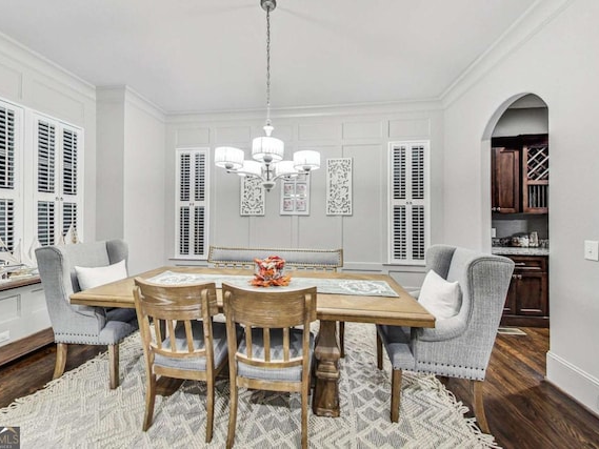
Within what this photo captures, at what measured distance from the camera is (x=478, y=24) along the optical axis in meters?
2.50

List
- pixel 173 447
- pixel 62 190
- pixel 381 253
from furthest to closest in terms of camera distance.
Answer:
1. pixel 381 253
2. pixel 62 190
3. pixel 173 447

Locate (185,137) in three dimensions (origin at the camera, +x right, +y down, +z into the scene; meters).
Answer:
(-1.82, -1.39, 4.49)

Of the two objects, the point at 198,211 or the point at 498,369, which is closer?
the point at 498,369

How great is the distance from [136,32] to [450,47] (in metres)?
2.94

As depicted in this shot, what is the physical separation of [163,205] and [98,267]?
2.18 metres

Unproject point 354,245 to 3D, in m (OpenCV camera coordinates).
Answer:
(0.79, 0.31, 4.22)

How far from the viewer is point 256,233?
4.40 meters

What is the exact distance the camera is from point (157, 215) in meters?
4.37

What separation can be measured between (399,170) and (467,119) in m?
1.01

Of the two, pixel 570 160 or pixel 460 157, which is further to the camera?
pixel 460 157

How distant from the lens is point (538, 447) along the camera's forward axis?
5.37ft

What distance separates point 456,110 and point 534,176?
1.26 m

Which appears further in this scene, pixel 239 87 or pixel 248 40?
pixel 239 87

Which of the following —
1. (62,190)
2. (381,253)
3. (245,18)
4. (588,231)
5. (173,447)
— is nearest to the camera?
(173,447)

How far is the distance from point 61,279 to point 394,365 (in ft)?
7.83

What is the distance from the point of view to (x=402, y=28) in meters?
2.52

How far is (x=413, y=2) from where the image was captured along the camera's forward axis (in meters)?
2.22

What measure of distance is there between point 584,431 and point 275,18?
353cm

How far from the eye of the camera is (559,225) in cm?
219

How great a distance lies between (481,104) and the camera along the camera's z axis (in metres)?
3.16

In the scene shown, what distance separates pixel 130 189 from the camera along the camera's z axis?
12.3 feet

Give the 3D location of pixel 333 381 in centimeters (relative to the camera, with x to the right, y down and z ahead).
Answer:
(21, 99, 182)
